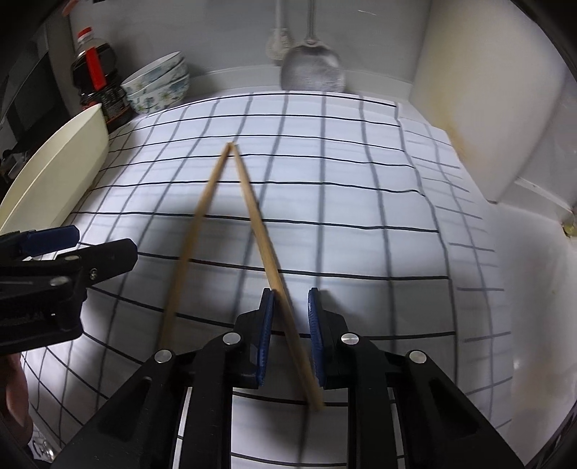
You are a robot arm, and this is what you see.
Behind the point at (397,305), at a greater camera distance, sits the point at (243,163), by 7.2 cm.
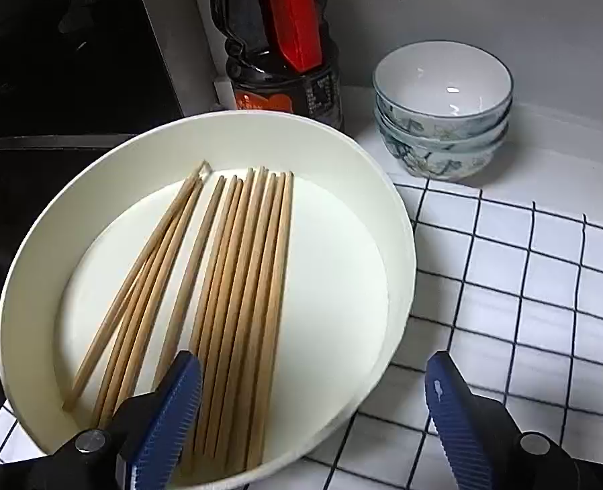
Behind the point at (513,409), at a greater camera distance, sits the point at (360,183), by 5.7 cm.
